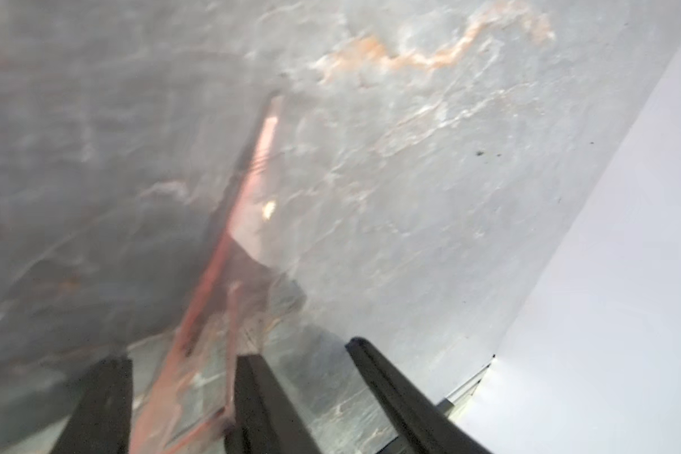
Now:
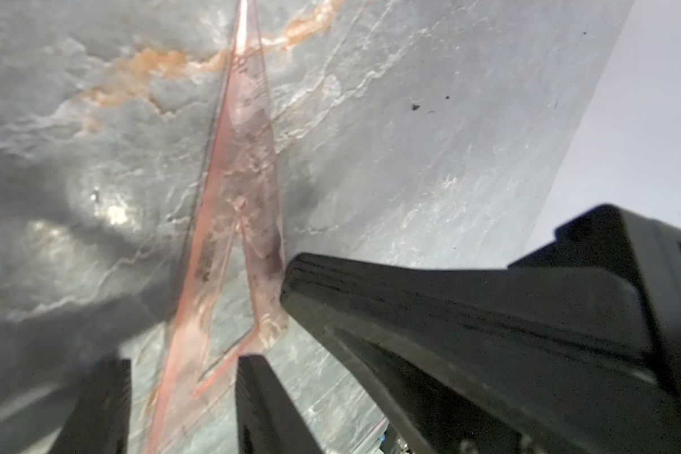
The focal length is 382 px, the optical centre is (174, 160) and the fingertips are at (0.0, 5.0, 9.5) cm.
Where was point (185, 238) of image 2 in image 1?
[335, 192]
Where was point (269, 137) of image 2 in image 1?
[399, 134]
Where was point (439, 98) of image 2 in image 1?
[494, 153]
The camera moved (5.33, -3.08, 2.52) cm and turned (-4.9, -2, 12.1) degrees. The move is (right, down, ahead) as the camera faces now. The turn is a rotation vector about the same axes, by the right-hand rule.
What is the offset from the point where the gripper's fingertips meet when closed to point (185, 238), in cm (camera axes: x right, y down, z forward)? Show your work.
Match in image 1: (335, 192)
Lens distortion: small
With the camera's turn undone = (335, 192) rotated by (4.9, 2, -12.1) degrees = (351, 123)
Parallax in x = 351 − 185 = 166 px
Pixels from centre = 351 − 174 = 177 px
Depth = (focal length × move right − pixels from centre × move ahead) / parallax = (382 × 5.33 − 177 × 2.52) / 166 = (2036.06 − 446.04) / 166 = 1590.02 / 166 = 9.6 cm
Right of the camera ≈ 0.3 cm
Down from the camera ≈ 1.8 cm
From the fingertips = (right, down, depth) − fingertips = (0.3, 1.8, 9.6) − (0.0, 5.0, 9.5) = (0.3, -3.2, 0.1) cm
Between the fingers? no
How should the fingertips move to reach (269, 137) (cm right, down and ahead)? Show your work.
Match in image 1: (399, 134)
Lens distortion: small
With the camera's turn undone = (399, 134) rotated by (4.9, 2, -12.1) degrees = (406, 50)
Parallax in x = 406 − 269 = 137 px
Pixels from centre = 406 − 174 = 232 px
Depth = (focal length × move right − pixels from centre × move ahead) / parallax = (382 × 5.33 − 232 × 2.52) / 137 = (2036.06 − 584.64) / 137 = 1451.42 / 137 = 10.6 cm
Right of the camera = (x − centre x) × depth / focal length = (269 − 174) × 10.6 / 382 = 2.6 cm
Down from the camera = (y − centre y) × depth / focal length = (137 − 160) × 10.6 / 382 = -0.6 cm
From the fingertips = (right, down, depth) − fingertips = (2.6, -0.6, 10.6) − (0.0, 5.0, 9.5) = (2.6, -5.6, 1.1) cm
Between the fingers? no
